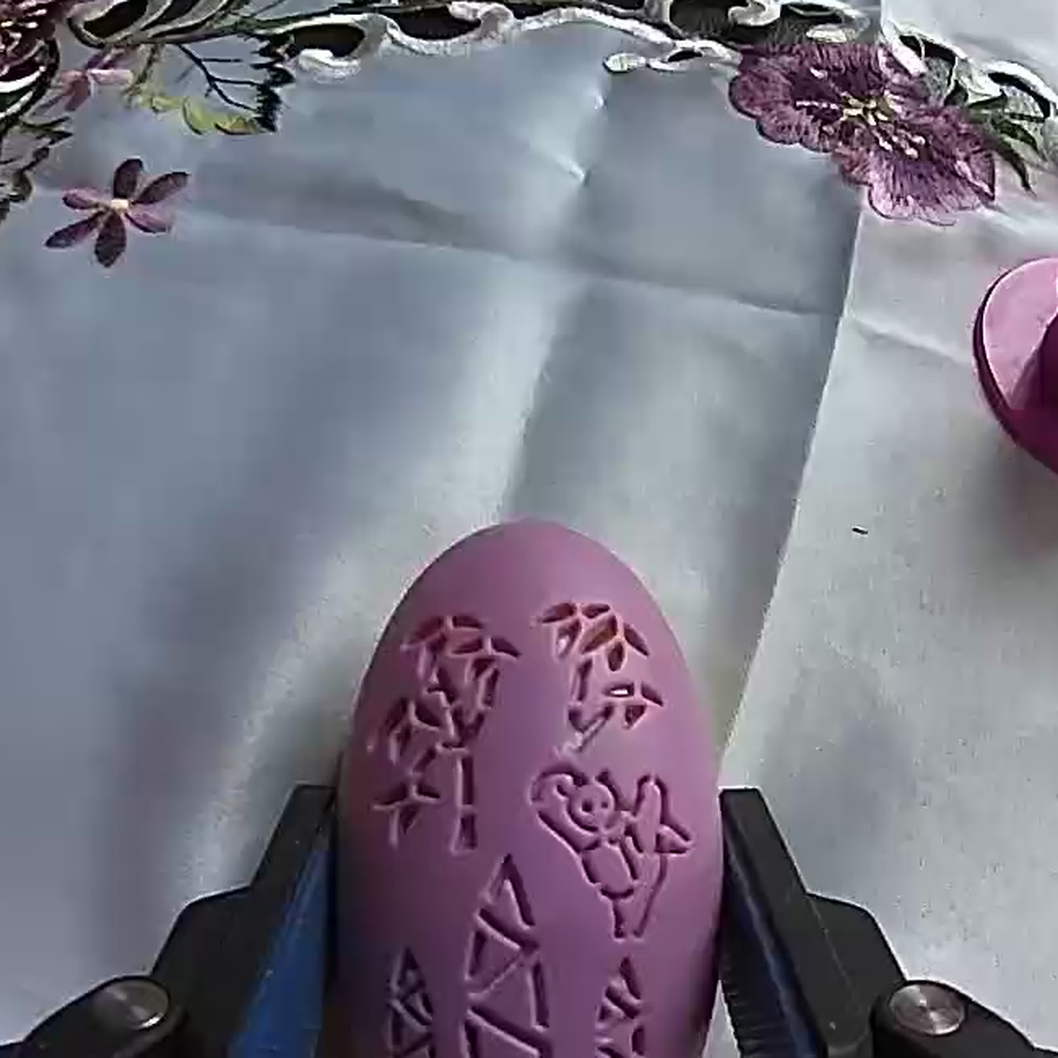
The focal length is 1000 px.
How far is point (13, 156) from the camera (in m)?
0.19
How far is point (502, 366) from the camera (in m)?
0.16
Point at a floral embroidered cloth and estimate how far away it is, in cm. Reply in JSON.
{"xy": [200, 215], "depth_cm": 17.4}
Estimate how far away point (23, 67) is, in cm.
21.6
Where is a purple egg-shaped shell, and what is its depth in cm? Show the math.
Location: (533, 766)
Endpoints: (340, 831), (719, 840)
Size in pixels = sqrt((719 - 340)^2 + (840 - 831)^2) = 379 px
Actual size: about 4.1 cm
Depth = focal length * actual size / size in pixels = 1000 * 4.1 / 379 = 10.8 cm
